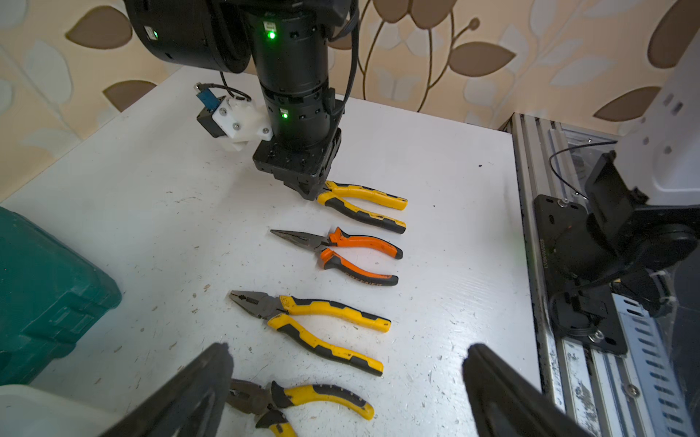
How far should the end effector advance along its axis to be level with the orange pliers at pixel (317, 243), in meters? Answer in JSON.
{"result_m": 0.19}
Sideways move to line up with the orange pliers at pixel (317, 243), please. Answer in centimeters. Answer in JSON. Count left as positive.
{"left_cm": 4}
